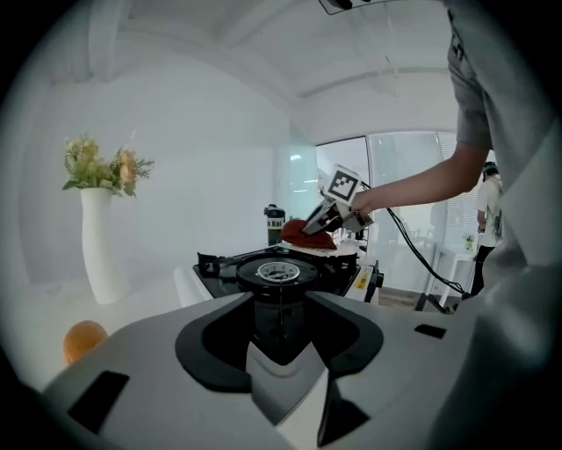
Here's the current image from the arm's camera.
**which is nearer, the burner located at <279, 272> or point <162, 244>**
the burner located at <279, 272>

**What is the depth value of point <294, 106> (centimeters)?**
170.2cm

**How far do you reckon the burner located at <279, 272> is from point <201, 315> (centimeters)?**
17.2cm

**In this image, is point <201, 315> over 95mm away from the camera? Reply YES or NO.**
NO

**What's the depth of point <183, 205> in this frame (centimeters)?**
81.4cm

